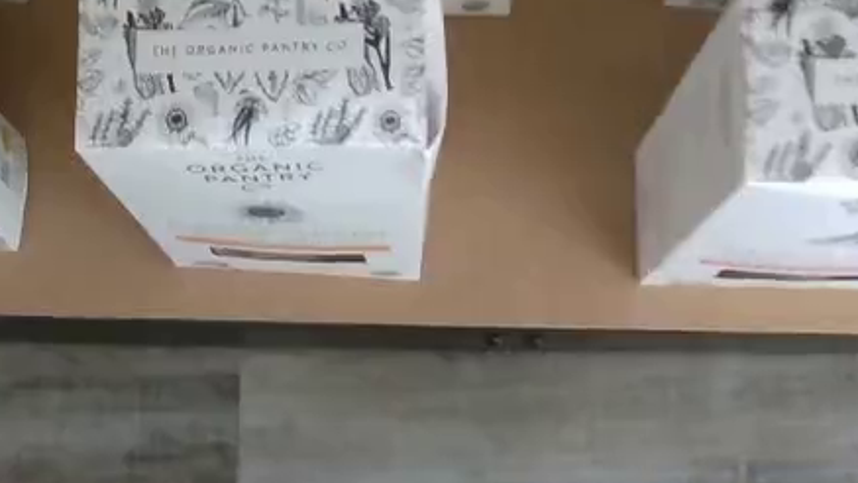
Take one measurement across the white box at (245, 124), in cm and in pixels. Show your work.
Actual span ≈ 12.2 cm
Endpoints: (77, 122), (442, 127)
Span in the image = √((442 − 77)² + (127 − 122)²) = 365 px
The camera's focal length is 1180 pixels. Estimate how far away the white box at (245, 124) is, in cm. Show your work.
Distance = focal length × actual span ÷ span in the image = 1180 × 12.2 ÷ 365 = 39.4 cm
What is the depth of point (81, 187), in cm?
58.8
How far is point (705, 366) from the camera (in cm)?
61.7
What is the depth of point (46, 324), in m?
0.653
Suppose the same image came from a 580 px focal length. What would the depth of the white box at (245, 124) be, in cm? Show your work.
Distance = focal length × actual span ÷ span in the image = 580 × 12.2 ÷ 365 = 19.4 cm
